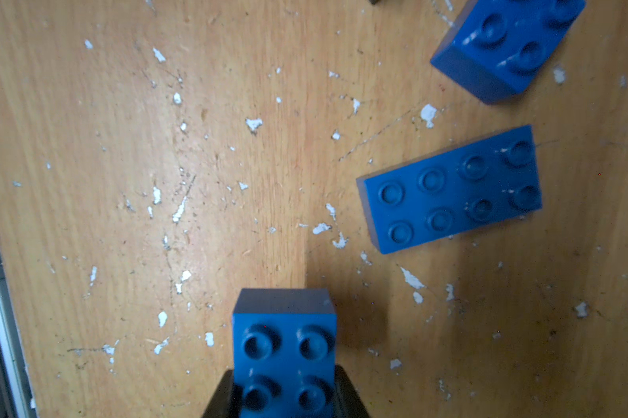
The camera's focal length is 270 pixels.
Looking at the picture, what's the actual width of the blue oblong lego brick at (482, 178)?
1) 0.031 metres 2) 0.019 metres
1)
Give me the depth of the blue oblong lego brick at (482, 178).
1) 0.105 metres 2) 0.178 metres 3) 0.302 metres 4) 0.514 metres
1)
